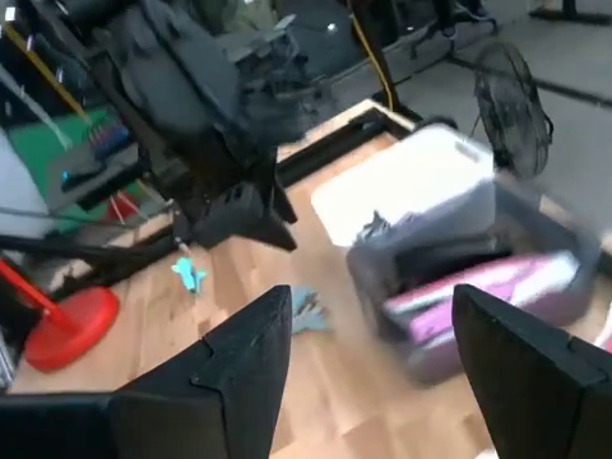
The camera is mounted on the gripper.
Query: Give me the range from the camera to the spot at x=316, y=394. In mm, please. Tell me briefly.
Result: The depth of the spot at x=316, y=394 is 410 mm.
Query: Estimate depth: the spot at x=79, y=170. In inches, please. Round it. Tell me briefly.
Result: The camera is separated from the spot at x=79, y=170 by 45 in.
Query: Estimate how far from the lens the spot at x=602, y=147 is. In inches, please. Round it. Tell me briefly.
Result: The camera is separated from the spot at x=602, y=147 by 67 in.
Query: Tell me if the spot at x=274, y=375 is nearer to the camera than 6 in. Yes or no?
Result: Yes
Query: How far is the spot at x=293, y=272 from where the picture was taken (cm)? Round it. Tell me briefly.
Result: The range from the camera to the spot at x=293, y=272 is 57 cm.
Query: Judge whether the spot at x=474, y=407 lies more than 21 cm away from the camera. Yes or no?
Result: Yes
